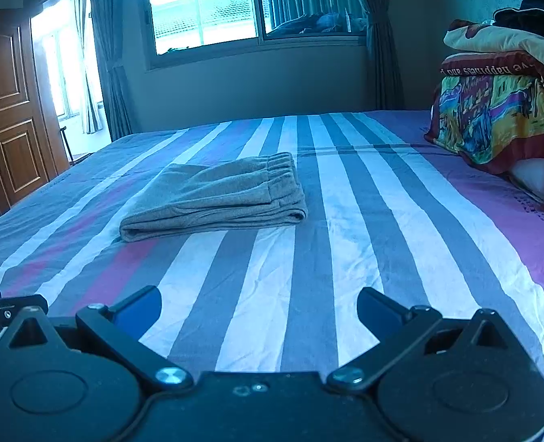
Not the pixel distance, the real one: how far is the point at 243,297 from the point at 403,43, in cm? approximately 222.5 centimetres
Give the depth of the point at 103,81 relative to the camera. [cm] approximately 188.0 centimetres
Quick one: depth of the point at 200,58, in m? approximately 1.935 metres
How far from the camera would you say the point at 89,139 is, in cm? approximately 344.3 centimetres
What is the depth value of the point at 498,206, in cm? approximately 43.8 centimetres
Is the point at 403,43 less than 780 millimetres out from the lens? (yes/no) no
